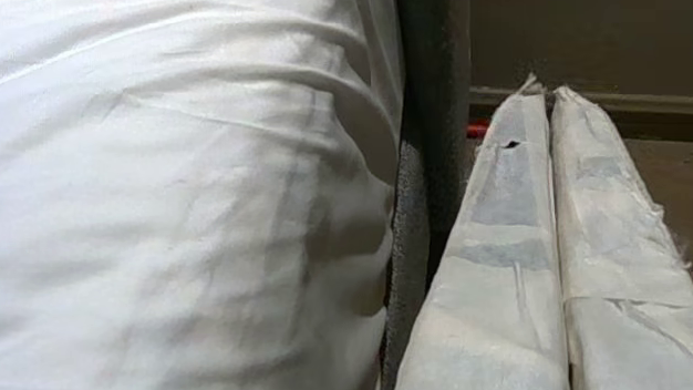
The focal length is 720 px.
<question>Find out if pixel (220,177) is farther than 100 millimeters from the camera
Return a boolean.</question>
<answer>True</answer>
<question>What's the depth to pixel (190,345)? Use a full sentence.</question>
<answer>Pixel (190,345) is at a depth of 261 millimeters.</answer>
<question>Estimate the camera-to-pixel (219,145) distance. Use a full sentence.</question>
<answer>Along the camera's viewing axis, pixel (219,145) is 306 millimeters out.</answer>
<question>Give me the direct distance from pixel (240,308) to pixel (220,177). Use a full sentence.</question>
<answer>The Euclidean distance from pixel (240,308) to pixel (220,177) measures 53 millimeters.</answer>
